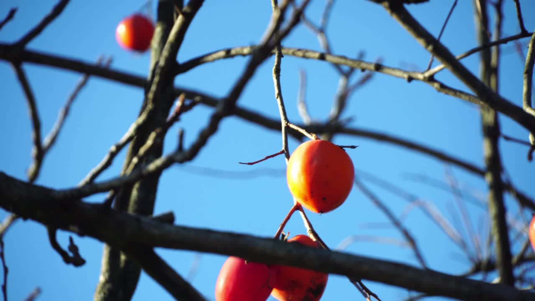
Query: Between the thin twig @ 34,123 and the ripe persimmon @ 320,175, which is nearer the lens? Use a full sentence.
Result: From the camera's viewpoint, the closer of the ripe persimmon @ 320,175 and the thin twig @ 34,123 is the ripe persimmon.
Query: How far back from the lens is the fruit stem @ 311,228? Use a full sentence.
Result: Looking through the camera, the fruit stem @ 311,228 is about 0.645 m away.
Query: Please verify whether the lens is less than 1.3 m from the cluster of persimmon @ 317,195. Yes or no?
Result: Yes.
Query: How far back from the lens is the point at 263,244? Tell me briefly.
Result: The scene depth at the point at 263,244 is 0.489 m.
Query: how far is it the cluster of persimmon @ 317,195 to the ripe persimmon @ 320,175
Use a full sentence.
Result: The estimated distance from the ripe persimmon @ 320,175 to the cluster of persimmon @ 317,195 is 0.020 m.
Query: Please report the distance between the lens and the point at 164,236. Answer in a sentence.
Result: The camera's distance to the point at 164,236 comes out to 0.491 m.
